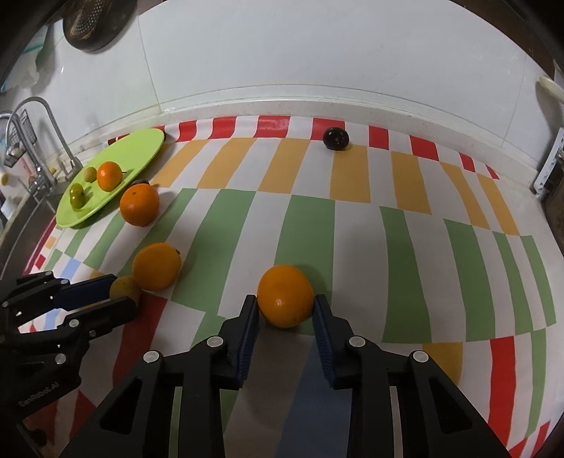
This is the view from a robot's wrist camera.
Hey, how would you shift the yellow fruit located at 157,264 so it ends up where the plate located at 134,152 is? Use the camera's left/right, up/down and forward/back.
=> 159 millimetres left, 159 millimetres up, 140 millimetres forward
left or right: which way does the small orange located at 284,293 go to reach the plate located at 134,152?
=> left
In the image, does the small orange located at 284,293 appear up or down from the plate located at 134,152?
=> down
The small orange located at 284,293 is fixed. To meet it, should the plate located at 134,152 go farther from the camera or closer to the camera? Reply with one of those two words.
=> closer
